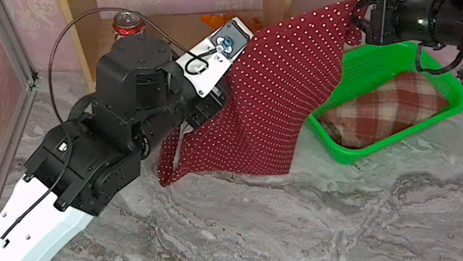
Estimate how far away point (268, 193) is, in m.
1.004
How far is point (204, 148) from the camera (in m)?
0.877
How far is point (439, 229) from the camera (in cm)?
95.3
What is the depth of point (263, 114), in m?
0.747
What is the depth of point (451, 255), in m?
0.916
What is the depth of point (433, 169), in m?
1.044
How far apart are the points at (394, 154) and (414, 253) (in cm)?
23.7
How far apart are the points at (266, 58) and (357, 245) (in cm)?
49.1
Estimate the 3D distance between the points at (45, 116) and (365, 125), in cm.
77.1
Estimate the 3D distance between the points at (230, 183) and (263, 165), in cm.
13.8
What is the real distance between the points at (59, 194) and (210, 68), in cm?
19.9
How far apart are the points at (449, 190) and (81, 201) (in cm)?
86.2
